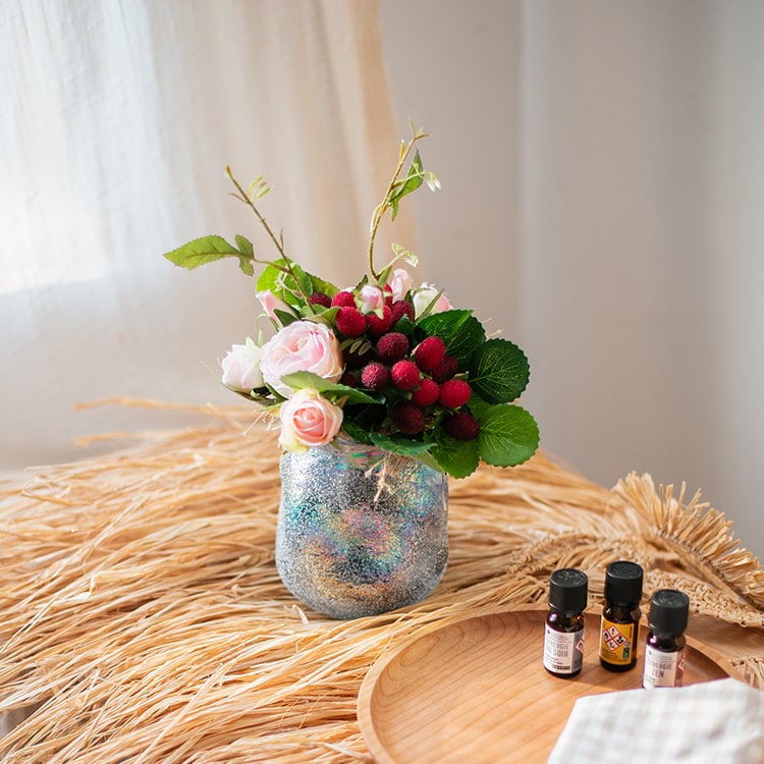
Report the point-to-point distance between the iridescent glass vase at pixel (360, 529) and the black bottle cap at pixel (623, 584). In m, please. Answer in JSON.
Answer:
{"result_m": 0.18}
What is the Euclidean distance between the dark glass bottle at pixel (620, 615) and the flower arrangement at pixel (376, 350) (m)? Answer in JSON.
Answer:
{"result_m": 0.23}
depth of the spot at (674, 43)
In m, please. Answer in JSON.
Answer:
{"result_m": 1.25}
